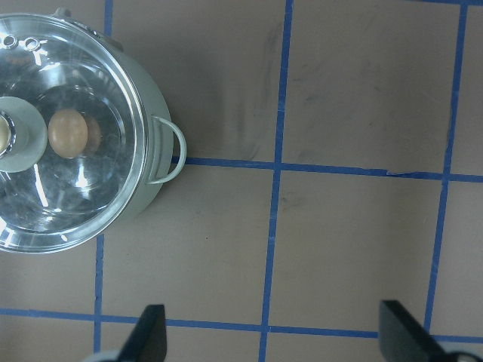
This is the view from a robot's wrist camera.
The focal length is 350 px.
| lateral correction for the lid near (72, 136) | left |
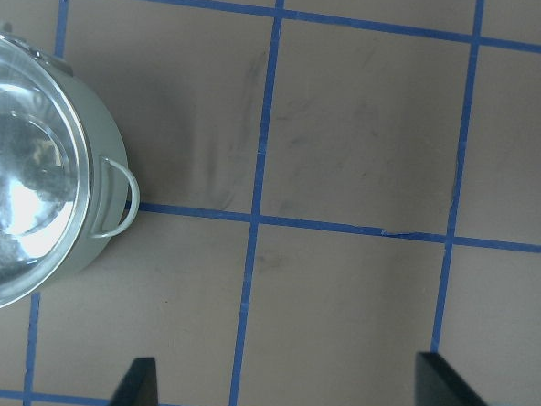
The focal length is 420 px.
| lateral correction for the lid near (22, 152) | left |
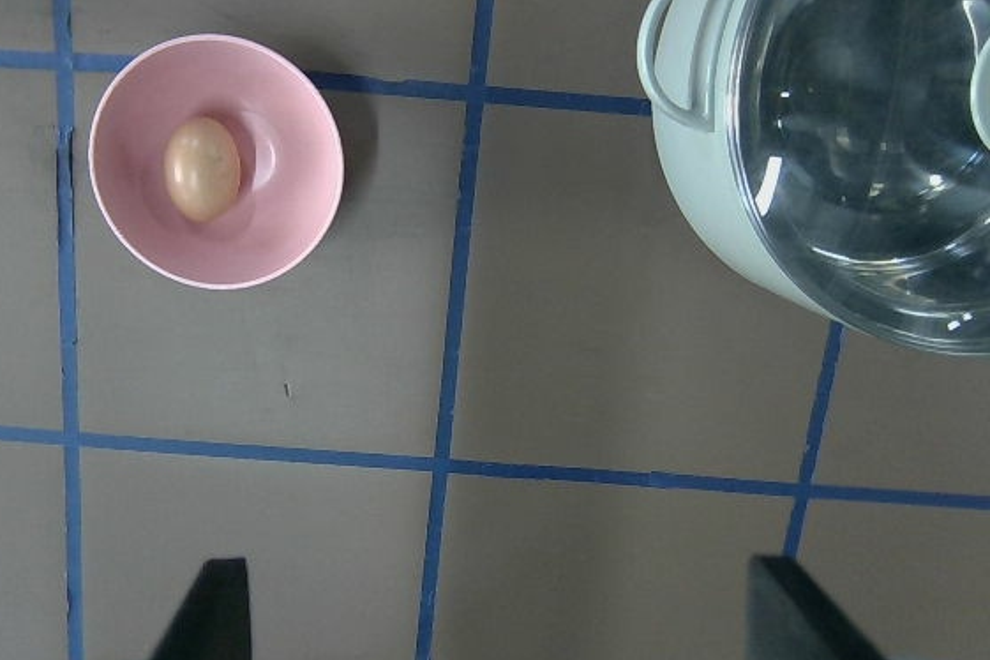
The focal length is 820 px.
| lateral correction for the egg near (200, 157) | left |
